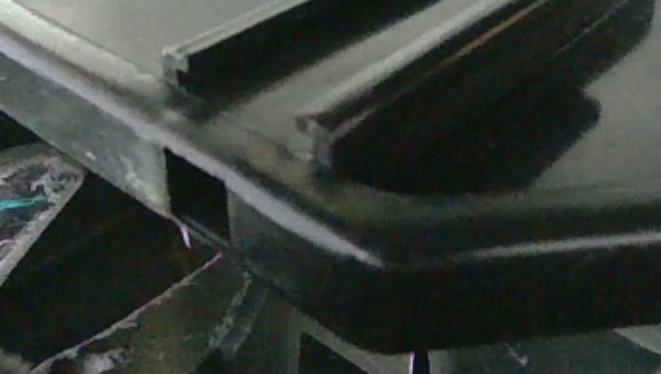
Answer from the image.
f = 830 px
Please report the distance between the lens and point (241,187). -> 6.5 cm
What's the depth of point (585,86) in this frame? -> 8.7 cm
How much extra distance from the camera does point (62,264) have compared with point (367,0)? -> 11.0 cm
Distance of point (316,10) from the lens? -> 8.2 cm
Give me the direct distance from point (241,187) to point (149,50). -> 2.5 cm
Estimate the distance between the camera and point (149,50). -> 8.3 cm
Depth of point (627,323) from the viewer? -> 6.5 cm
Let me check the distance from point (585,86) to point (627,323). -> 3.1 cm
